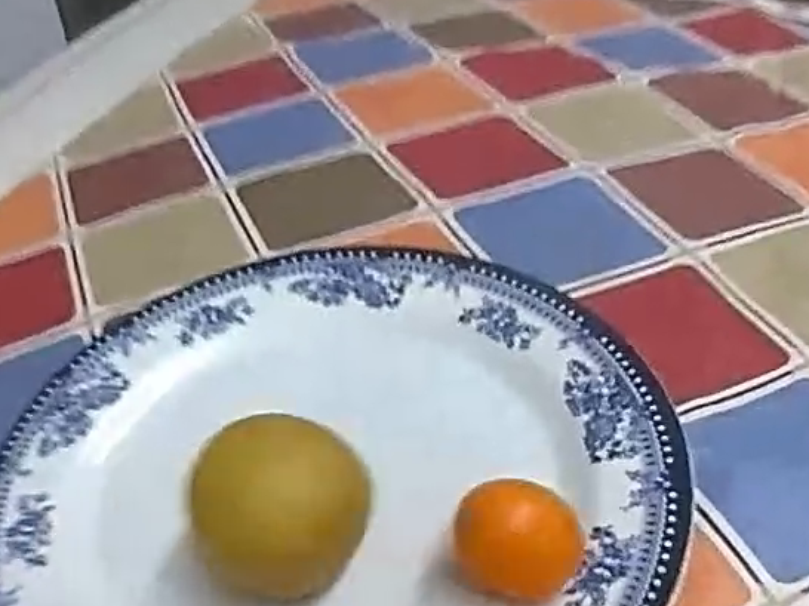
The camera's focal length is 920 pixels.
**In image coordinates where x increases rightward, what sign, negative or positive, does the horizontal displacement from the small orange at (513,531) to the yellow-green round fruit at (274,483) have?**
negative

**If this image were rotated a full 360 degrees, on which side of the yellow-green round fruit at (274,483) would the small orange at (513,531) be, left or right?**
right

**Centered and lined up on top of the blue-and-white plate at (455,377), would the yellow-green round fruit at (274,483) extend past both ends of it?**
no

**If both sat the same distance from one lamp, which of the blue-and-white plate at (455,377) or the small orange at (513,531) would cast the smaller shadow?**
the small orange

